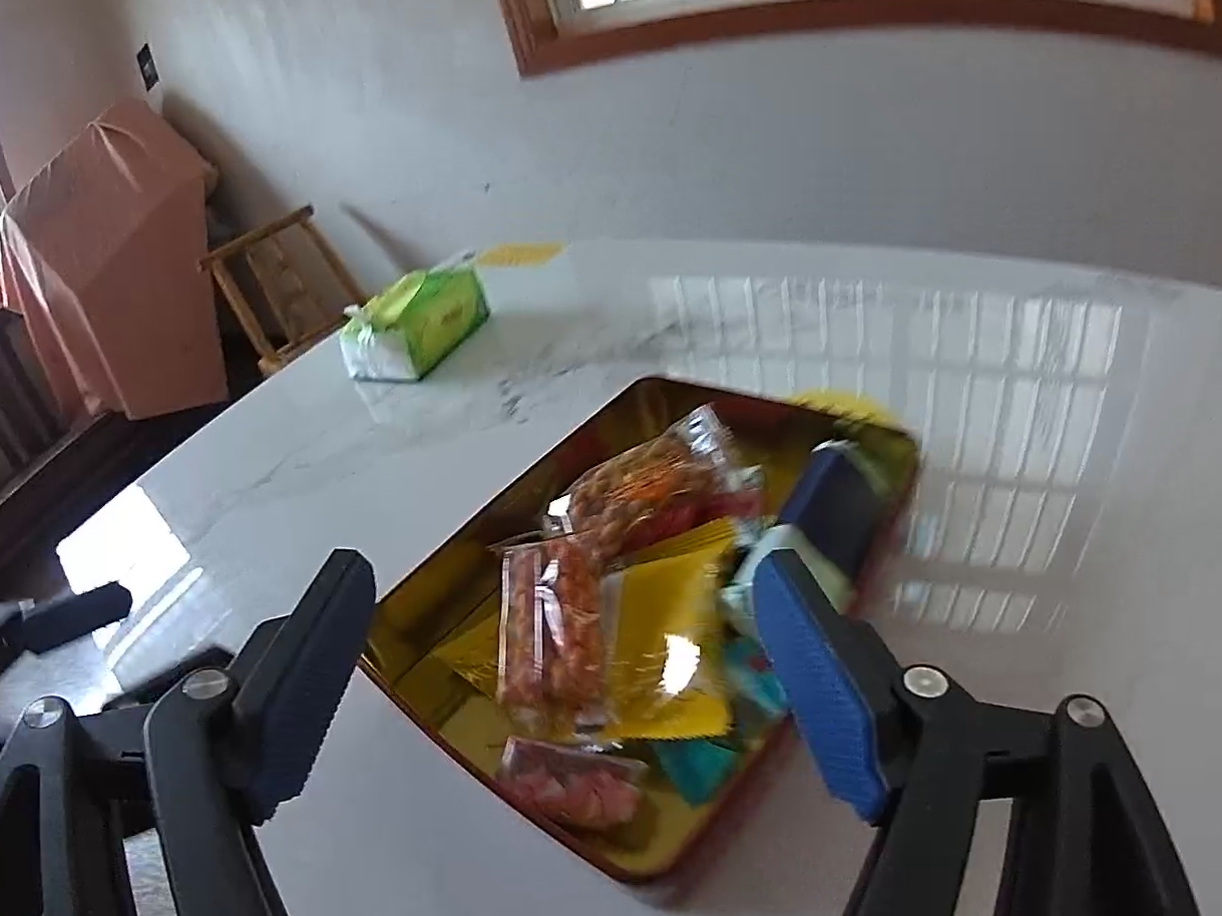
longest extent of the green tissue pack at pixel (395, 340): 15.6 cm
